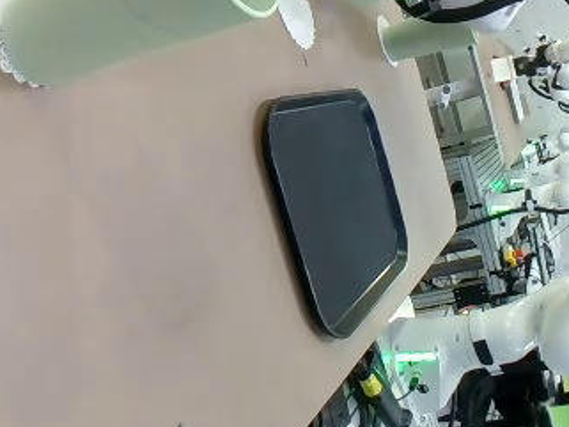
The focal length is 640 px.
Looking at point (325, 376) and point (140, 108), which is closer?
point (140, 108)

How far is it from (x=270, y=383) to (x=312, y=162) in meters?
0.268

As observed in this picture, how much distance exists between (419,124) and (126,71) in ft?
2.600

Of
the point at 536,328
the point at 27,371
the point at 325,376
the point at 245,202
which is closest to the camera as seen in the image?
the point at 27,371

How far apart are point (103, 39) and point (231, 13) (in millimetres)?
79

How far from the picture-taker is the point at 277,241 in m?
0.617

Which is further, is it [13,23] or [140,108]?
[140,108]

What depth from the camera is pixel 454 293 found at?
2.815 metres

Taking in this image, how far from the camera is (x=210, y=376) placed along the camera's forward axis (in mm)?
482

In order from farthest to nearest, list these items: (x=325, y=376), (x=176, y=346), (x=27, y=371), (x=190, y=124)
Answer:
(x=325, y=376) > (x=190, y=124) > (x=176, y=346) > (x=27, y=371)

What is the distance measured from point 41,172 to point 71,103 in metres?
0.058

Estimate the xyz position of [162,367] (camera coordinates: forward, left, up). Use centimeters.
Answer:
(43.6, 8.7, -10.7)

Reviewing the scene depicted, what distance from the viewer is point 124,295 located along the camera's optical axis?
42.1cm

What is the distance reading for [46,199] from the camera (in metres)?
0.376

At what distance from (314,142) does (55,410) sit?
1.519 ft

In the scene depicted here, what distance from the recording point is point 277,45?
70.0 cm

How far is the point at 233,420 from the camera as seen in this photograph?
49.2cm

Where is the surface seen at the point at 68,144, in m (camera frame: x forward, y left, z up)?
(0.401, 0.141, 0.044)

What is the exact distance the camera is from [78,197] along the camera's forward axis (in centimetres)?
40.0

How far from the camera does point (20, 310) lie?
34.3 centimetres

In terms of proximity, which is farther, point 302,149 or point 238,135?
point 302,149

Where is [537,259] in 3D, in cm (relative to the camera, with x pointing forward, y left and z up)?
(290.0, -120.3, -22.5)

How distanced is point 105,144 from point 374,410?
0.760m
